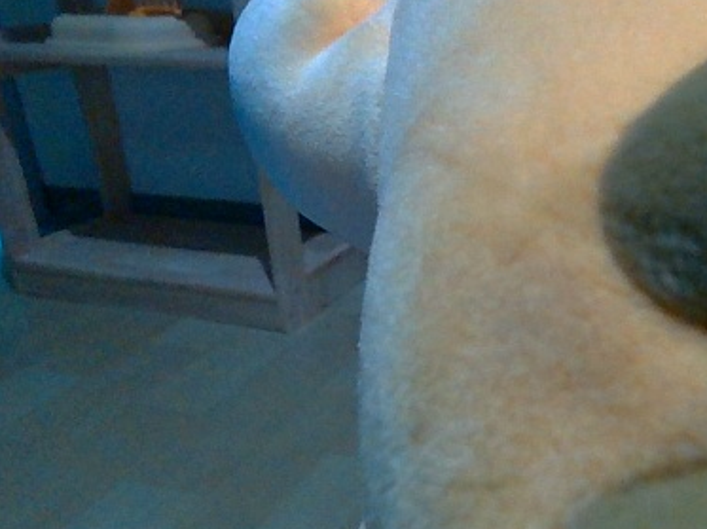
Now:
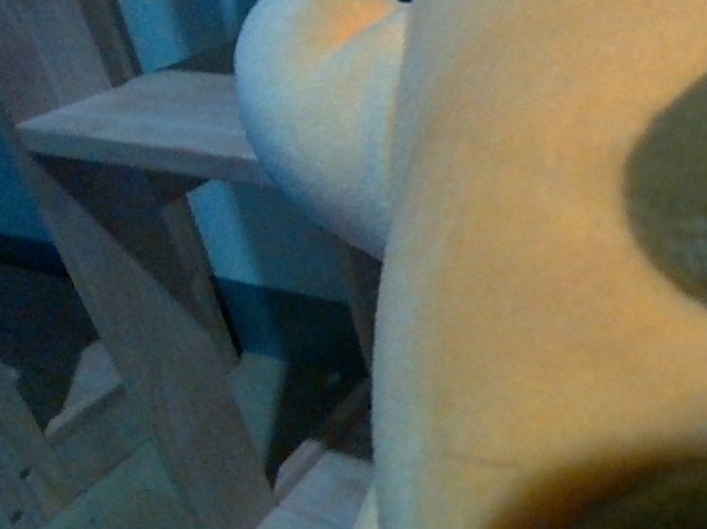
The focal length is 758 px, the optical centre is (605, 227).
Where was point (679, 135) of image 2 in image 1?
moved
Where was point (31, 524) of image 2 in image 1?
out of view
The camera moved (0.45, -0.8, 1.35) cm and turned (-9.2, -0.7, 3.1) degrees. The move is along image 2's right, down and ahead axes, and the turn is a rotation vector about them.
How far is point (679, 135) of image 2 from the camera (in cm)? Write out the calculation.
Match in image 1: it moved, so can't triangulate
Depth by eye ~ 7.1 cm
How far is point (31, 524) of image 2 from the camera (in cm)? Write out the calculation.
Match in image 1: out of view, so can't triangulate
Depth by eye ~ 80.3 cm
